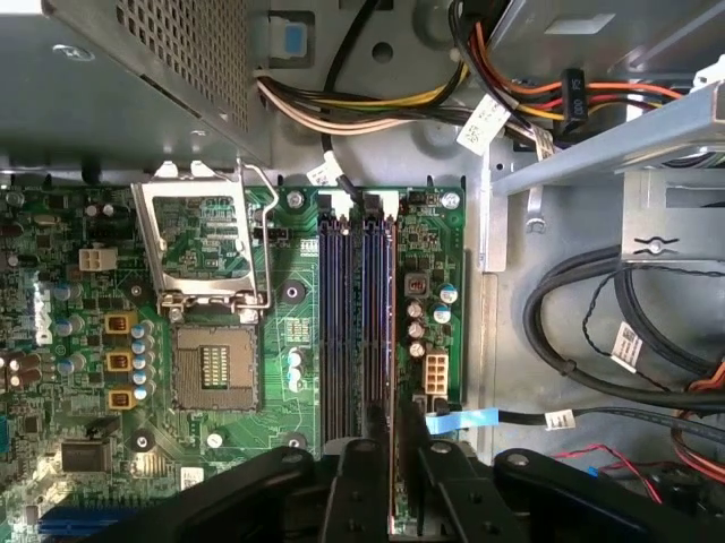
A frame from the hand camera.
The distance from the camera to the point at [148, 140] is fifteen centimetres.
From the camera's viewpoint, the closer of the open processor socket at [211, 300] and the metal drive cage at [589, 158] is the metal drive cage.
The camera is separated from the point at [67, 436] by twenty-two centimetres.
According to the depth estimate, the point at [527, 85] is twenty centimetres from the camera.
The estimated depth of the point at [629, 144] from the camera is ten centimetres.
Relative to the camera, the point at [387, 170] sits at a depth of twenty-two centimetres.
